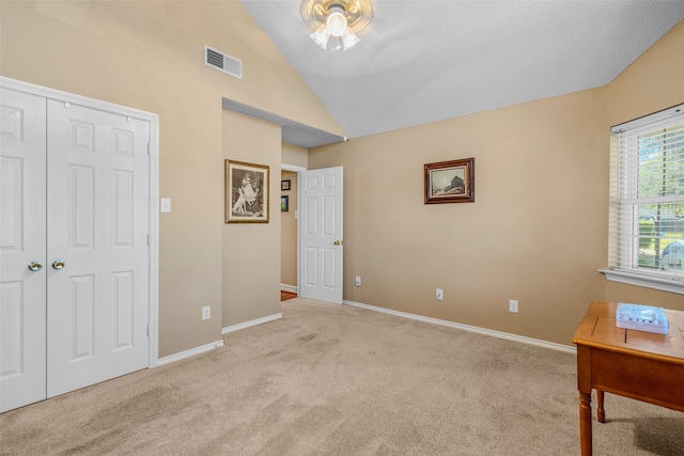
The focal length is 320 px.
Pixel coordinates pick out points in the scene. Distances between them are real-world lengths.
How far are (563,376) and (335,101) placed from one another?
145 inches

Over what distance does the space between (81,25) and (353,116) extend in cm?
281

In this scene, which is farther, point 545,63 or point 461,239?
point 461,239

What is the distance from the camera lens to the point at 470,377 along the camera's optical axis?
248 centimetres

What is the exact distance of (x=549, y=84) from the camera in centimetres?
296

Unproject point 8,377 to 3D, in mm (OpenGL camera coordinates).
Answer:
(-2099, -940, -2006)

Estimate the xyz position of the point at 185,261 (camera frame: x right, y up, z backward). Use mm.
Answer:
(-1402, -297, -2857)

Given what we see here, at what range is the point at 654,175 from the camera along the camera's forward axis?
251cm

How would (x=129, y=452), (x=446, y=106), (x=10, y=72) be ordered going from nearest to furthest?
(x=129, y=452)
(x=10, y=72)
(x=446, y=106)

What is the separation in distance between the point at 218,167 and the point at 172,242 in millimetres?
831

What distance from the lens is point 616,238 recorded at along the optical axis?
9.18ft

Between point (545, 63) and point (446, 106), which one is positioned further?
point (446, 106)

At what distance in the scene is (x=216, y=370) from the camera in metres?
2.59

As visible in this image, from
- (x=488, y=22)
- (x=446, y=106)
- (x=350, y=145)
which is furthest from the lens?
(x=350, y=145)

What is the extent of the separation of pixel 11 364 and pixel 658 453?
3.76 meters

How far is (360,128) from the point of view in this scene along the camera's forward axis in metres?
4.41

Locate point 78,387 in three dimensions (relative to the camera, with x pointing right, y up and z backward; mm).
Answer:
(-1877, -1134, -2273)

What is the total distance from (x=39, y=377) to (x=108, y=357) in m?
0.38

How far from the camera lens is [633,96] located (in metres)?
2.54

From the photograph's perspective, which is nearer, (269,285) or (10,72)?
(10,72)

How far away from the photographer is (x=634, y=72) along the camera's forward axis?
8.33ft

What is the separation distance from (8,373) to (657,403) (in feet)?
11.2

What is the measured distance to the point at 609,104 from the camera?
2.78 m
